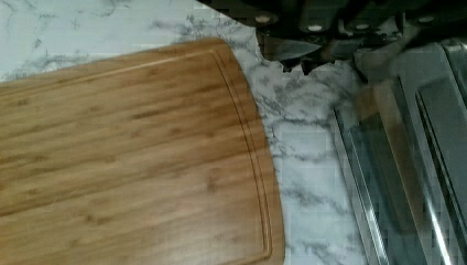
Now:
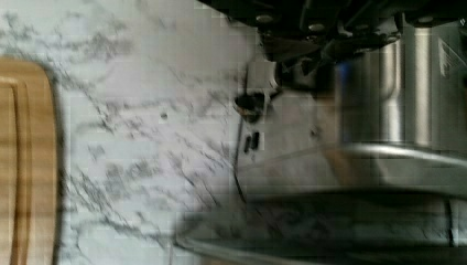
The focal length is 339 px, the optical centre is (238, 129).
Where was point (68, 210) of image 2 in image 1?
[262, 117]
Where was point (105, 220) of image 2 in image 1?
[284, 118]
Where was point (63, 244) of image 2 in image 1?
[267, 137]
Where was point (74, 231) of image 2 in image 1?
[270, 129]
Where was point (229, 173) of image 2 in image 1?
[349, 72]
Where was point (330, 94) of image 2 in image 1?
out of view
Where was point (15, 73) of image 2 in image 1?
[210, 46]
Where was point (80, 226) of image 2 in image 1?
[272, 125]
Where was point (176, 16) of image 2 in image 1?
out of view
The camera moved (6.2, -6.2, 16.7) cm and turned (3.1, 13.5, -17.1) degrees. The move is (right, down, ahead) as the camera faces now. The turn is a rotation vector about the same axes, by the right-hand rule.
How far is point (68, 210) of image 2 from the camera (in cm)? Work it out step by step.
In image 1: (262, 117)
Lens distortion: small
Corrected for the turn = (262, 117) rotated by (-3.1, -13.5, 17.1) degrees = (183, 131)
Shift in x = 183 - 68 = 115 px
Pixels from centre = 183 - 238 = -55 px
Depth = (focal length × move right - pixels from centre × move ahead) / shift = (339 × 6.2 - (-55) × 16.7) / 115 = (2101.8 - (-918.5)) / 115 = 3020.3 / 115 = 26.3 cm
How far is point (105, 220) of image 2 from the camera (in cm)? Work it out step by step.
In image 1: (284, 118)
Lens distortion: small
Corrected for the turn = (284, 118) rotated by (-3.1, -13.5, 17.1) degrees = (203, 138)
Shift in x = 203 - 105 = 98 px
Pixels from centre = 203 - 238 = -35 px
Depth = (focal length × move right - pixels from centre × move ahead) / shift = (339 × 6.2 - (-35) × 16.7) / 98 = (2101.8 - (-584.5)) / 98 = 2686.3 / 98 = 27.4 cm
